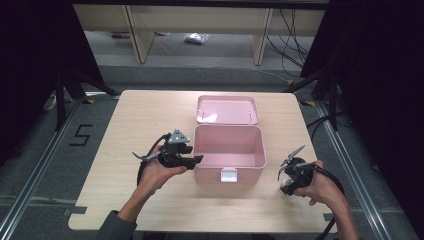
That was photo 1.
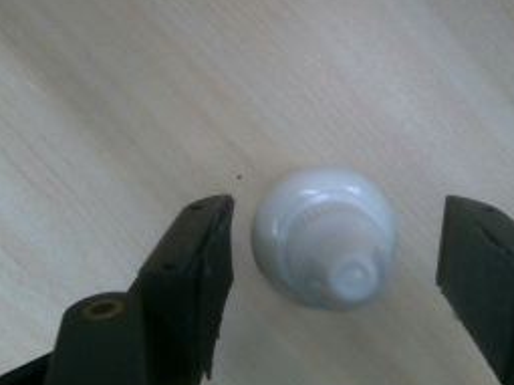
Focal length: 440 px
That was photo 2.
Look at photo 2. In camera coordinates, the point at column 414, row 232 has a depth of 0.143 meters.
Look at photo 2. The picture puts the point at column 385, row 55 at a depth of 0.140 meters.
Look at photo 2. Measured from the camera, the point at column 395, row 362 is 0.147 meters away.
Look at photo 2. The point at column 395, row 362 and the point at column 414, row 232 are 0.045 meters apart.
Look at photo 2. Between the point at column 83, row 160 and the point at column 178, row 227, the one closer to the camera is the point at column 178, row 227.
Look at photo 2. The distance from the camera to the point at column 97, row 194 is 0.148 meters.
